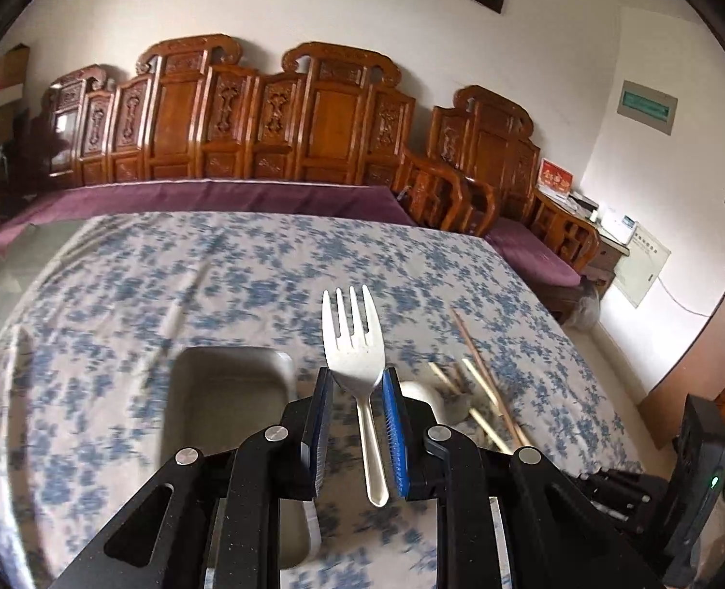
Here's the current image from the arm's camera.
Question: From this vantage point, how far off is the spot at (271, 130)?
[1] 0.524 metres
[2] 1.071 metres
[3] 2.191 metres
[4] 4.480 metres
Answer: 2

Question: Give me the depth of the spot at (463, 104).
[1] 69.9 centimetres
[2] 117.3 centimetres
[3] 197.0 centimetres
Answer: 2

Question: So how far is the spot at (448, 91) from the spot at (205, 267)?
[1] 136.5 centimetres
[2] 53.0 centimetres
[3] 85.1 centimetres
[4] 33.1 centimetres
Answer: 1

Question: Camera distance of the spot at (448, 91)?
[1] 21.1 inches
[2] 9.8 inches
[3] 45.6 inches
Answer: 3

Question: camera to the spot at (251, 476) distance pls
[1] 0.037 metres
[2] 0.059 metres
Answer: 2

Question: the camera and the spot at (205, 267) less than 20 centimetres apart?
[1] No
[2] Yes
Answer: 1

